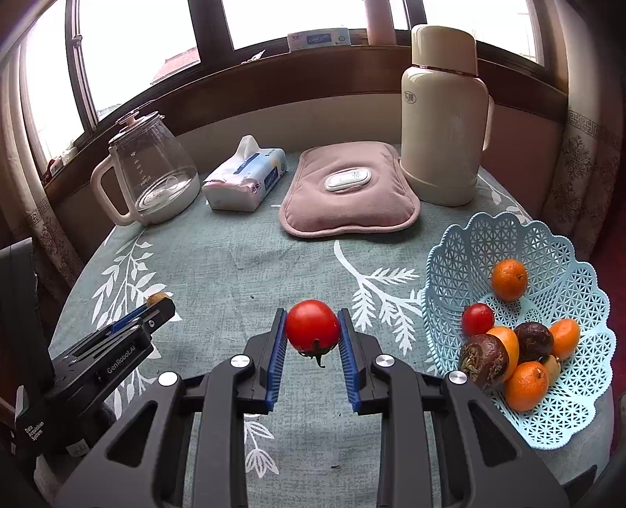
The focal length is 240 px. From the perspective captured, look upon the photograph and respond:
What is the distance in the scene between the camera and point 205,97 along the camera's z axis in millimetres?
407

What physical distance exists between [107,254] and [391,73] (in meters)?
0.668

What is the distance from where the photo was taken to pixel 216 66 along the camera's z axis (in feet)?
1.482

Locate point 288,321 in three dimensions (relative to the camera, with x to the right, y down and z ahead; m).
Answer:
(-0.010, 0.030, 0.108)

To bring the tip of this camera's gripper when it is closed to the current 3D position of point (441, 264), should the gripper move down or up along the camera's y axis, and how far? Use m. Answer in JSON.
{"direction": "up", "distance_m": 0.030}

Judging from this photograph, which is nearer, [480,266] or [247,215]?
[480,266]

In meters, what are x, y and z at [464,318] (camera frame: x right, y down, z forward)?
(0.125, 0.051, 0.162)

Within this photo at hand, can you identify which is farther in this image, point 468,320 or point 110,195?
point 110,195

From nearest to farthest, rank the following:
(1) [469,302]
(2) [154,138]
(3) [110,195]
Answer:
(1) [469,302] < (2) [154,138] < (3) [110,195]

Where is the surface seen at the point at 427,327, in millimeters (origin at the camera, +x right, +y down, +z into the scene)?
(72, 44, 131)

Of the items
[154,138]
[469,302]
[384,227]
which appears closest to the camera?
[469,302]

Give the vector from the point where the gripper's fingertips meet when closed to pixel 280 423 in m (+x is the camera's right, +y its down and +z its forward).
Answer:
(-0.023, 0.087, 0.017)

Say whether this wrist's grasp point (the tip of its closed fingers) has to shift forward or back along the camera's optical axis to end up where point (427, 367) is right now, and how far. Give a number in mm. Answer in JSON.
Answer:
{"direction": "forward", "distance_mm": 28}

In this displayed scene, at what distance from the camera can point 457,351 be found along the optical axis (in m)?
0.152

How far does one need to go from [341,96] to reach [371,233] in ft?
1.136

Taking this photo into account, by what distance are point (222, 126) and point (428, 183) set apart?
0.442m

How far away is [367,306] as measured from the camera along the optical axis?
0.205 m

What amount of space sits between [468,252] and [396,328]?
0.325 feet

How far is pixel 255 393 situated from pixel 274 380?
1.1 cm

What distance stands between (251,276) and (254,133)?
376mm

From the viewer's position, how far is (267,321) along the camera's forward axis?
0.213m

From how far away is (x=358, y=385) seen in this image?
6.8 cm

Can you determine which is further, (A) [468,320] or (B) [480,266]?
(B) [480,266]

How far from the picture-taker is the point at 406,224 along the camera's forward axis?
243mm

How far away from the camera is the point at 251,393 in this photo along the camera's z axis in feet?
0.215

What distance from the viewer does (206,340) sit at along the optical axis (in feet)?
0.676

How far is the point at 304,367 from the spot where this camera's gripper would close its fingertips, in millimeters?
71
